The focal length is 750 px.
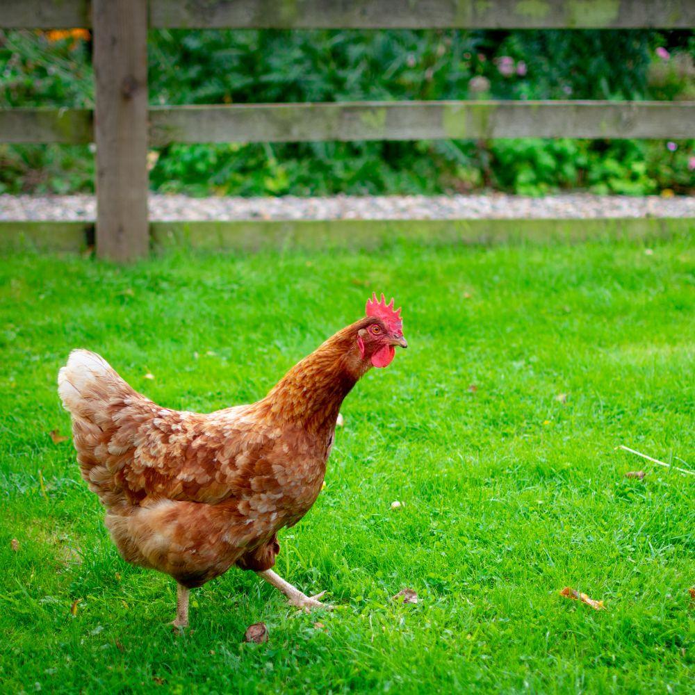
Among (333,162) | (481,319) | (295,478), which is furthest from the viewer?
(333,162)

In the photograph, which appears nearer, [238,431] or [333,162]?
[238,431]

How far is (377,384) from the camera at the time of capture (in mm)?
4980

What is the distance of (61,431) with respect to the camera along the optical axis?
14.6ft

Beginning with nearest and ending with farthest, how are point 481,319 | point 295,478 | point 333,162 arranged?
point 295,478
point 481,319
point 333,162

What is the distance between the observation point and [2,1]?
601 cm

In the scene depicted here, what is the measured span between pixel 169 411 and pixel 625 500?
2295 millimetres

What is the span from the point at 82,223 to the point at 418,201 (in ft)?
12.9

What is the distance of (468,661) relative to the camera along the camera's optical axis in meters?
2.92

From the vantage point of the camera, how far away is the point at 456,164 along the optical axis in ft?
32.1

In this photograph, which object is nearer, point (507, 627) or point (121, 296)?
point (507, 627)

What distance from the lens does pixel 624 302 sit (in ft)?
19.4

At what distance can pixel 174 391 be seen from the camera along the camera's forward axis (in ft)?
15.7

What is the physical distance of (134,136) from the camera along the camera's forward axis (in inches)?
246

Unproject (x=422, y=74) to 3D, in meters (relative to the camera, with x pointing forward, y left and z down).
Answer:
(9.89, -0.98, -3.58)

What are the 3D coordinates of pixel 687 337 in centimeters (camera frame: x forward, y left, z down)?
(538, -243, -7)

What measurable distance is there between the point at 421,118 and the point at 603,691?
16.3ft

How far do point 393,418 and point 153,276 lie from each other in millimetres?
2725

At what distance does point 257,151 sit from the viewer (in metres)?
9.79

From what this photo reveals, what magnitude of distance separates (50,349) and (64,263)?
133 centimetres

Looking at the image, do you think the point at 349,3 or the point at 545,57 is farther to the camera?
the point at 545,57

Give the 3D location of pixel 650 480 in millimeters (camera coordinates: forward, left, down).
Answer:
(3908, -1571, 691)

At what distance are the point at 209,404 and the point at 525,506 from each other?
2.04m
